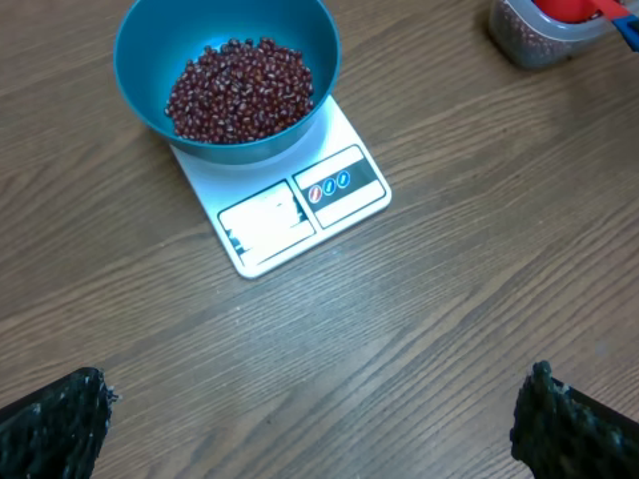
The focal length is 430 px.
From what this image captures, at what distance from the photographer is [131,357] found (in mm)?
349

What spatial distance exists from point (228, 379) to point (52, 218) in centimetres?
21.2

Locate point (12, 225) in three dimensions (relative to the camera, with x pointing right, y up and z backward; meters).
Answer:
(-0.270, 0.012, -0.377)

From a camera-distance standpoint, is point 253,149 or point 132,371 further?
point 132,371

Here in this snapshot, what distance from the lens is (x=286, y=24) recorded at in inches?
14.74

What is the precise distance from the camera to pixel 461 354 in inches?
14.19

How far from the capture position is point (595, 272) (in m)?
0.39

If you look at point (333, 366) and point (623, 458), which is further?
point (333, 366)

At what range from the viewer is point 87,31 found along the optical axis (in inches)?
17.49

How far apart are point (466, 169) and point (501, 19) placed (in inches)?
6.12

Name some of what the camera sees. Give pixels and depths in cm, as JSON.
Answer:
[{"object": "scale", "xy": [293, 220], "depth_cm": 37.2}, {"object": "blue bowl", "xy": [147, 80], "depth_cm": 34.8}]

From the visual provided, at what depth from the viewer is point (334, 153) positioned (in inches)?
15.29

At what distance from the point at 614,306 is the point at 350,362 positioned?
24.0cm

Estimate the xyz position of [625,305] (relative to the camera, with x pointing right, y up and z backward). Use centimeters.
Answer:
(27.1, -5.9, -38.0)

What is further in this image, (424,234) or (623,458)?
(424,234)

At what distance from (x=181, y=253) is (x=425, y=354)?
0.23 m

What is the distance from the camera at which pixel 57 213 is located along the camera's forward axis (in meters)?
0.38

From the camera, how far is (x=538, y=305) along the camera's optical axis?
376 millimetres
